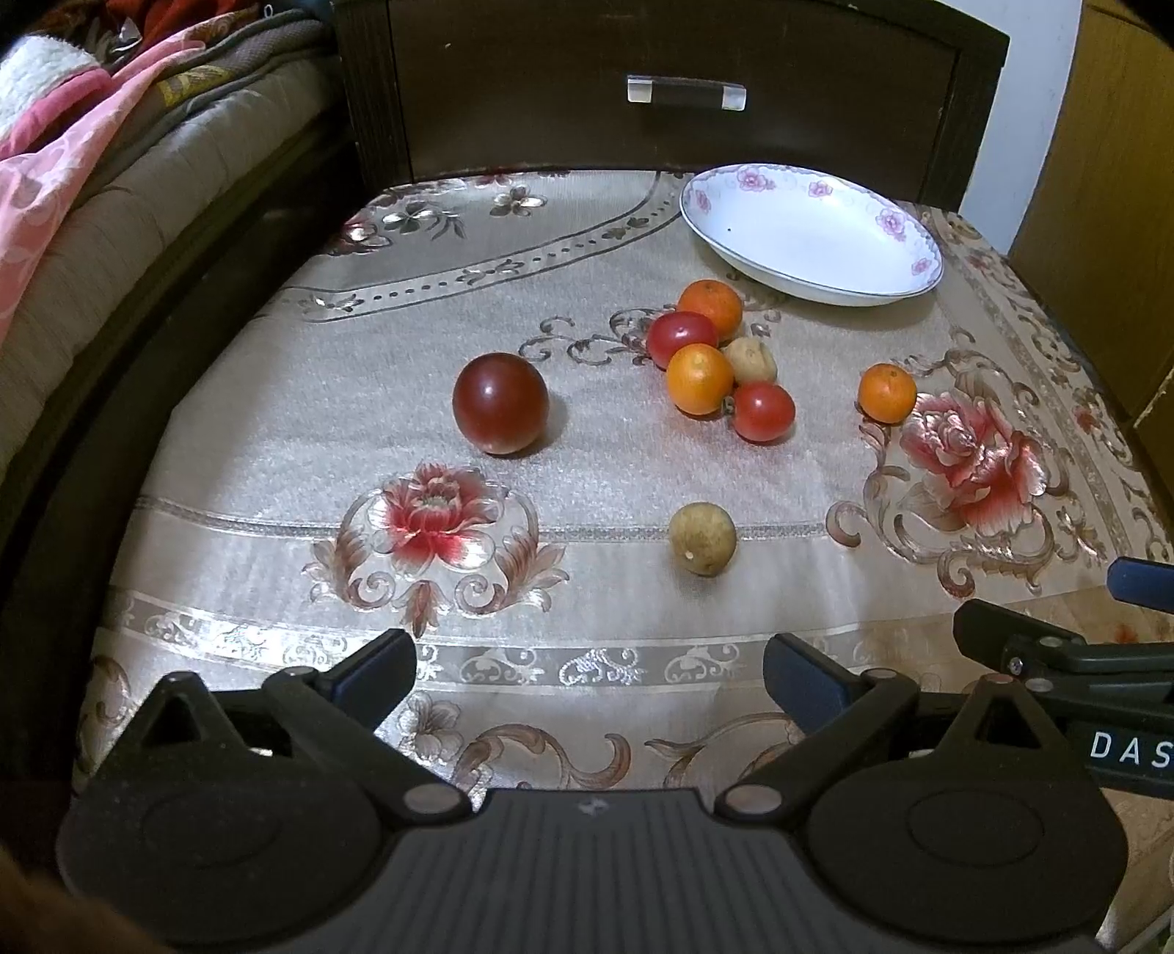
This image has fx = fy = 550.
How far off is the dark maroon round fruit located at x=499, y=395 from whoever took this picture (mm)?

Approximately 212 mm.

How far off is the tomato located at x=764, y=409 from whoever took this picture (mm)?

Approximately 226 mm.

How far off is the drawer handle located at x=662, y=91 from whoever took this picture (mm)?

Approximately 315 mm.

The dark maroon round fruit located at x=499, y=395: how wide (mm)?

40 mm wide.

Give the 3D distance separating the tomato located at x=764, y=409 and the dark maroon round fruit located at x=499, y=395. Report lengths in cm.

approx 11.2 cm

